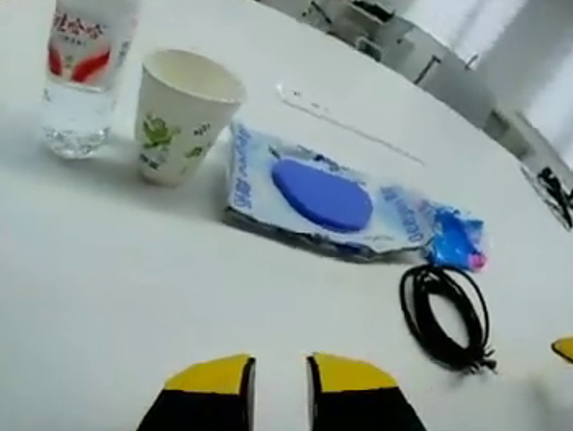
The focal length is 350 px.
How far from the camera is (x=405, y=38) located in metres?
2.863

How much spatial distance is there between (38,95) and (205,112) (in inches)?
6.89

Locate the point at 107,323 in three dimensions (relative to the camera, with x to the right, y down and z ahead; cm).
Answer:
(-9.6, 5.9, 16.3)

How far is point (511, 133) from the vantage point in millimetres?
2111

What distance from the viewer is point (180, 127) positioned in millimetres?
207

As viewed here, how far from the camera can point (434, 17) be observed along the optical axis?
11.391 feet

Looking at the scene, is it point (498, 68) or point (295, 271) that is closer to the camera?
point (295, 271)

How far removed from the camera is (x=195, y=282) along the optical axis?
0.685 ft

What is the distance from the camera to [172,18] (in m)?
0.475

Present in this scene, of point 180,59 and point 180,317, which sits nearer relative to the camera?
point 180,317

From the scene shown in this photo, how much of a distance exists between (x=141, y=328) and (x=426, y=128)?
73.4cm

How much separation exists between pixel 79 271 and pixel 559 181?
1.917m

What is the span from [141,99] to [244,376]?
0.600 feet

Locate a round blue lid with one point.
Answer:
[328,194]

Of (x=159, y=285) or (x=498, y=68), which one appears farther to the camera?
(x=498, y=68)

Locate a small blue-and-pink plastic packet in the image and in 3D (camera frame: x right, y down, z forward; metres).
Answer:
(460, 243), at (0.222, 0.037, 0.401)

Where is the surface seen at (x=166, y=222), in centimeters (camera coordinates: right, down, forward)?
(-8.2, 0.5, 22.7)

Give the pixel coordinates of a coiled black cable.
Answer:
(447, 313)

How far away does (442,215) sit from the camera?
39.7 centimetres

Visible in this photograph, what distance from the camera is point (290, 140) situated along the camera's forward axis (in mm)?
381

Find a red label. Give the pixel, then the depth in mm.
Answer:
(87, 56), 161 mm
